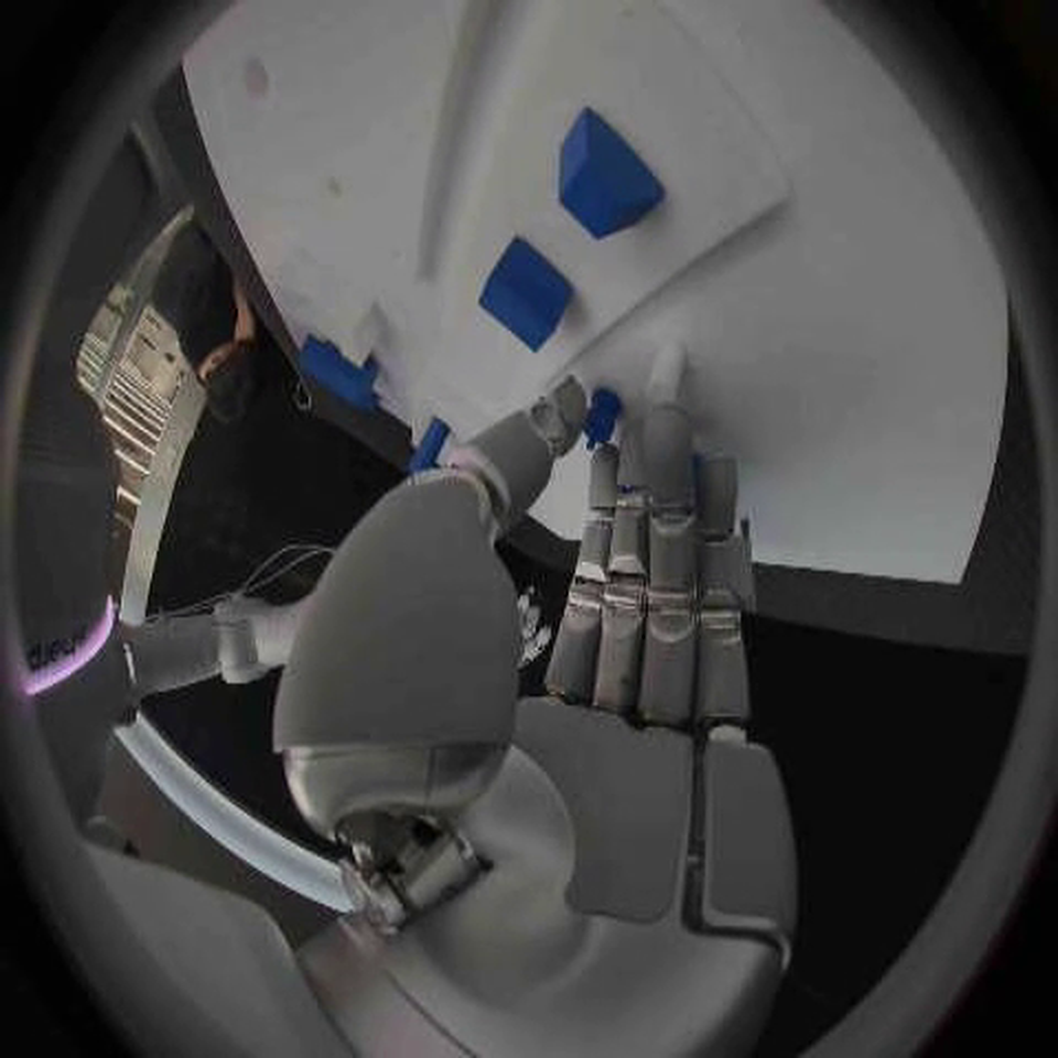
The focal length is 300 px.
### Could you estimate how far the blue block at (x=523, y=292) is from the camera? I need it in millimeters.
It's 69 millimeters away.

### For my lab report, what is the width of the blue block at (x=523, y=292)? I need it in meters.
About 0.02 meters, judging by the image.

